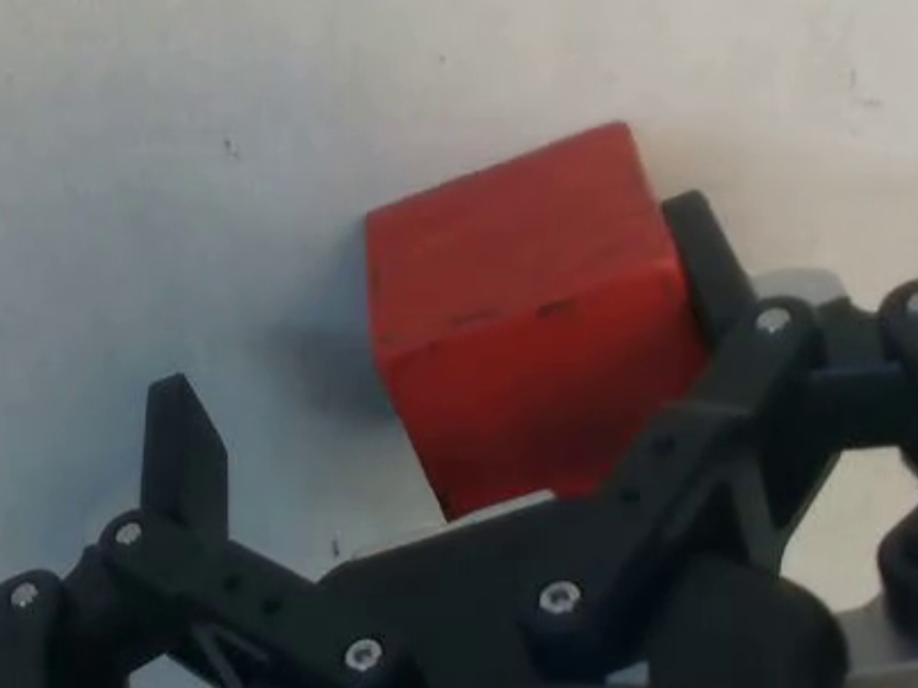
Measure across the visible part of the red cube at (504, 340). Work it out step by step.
Physical size ~ 4.8 cm
Endpoints: (382, 386), (683, 274)
Size in the image = sqrt((683 - 382)**2 + (386 - 274)**2) = 321 px
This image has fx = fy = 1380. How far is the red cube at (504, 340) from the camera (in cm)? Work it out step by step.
Depth = focal length * physical size / size in the image = 1380 * 4.8 / 321 = 20.6 cm
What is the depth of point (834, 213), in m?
0.26
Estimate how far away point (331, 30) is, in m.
0.24
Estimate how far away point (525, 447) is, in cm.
22.5
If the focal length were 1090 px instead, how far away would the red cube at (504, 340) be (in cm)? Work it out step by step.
Depth = focal length * physical size / size in the image = 1090 * 4.8 / 321 = 16.3 cm
